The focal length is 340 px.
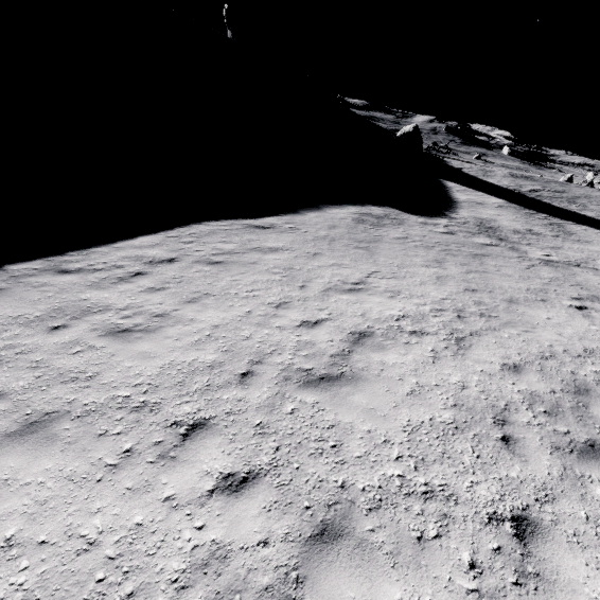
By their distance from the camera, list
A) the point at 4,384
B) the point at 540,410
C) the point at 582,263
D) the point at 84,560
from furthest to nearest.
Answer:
the point at 582,263
the point at 540,410
the point at 4,384
the point at 84,560

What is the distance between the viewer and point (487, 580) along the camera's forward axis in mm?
3511

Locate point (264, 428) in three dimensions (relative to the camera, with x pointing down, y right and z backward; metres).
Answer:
(1.87, -0.53, -4.99)

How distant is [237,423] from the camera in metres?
5.04

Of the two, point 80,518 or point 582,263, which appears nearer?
point 80,518

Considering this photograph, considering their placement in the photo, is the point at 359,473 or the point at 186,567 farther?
the point at 359,473

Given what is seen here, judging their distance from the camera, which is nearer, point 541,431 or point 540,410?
point 541,431

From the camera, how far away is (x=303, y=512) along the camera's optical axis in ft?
13.0

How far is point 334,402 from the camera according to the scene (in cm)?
561

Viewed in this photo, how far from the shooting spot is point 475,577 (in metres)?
3.53

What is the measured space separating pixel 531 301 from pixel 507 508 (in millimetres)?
8294

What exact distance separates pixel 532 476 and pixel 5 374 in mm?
8062

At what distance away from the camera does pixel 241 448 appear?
4.65m

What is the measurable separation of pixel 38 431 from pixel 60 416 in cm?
32

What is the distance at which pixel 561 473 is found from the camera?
4.81 m

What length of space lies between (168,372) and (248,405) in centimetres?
163

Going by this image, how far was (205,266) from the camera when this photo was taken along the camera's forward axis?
10.1 metres

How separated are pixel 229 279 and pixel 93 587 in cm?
719

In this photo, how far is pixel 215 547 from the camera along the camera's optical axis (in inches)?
139

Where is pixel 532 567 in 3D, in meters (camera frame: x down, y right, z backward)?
(2.73, 2.37, -3.65)

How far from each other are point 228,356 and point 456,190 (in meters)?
33.3

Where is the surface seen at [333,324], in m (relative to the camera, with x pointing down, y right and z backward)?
(0.56, 0.75, -7.87)

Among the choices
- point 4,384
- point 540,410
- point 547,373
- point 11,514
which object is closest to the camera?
point 11,514
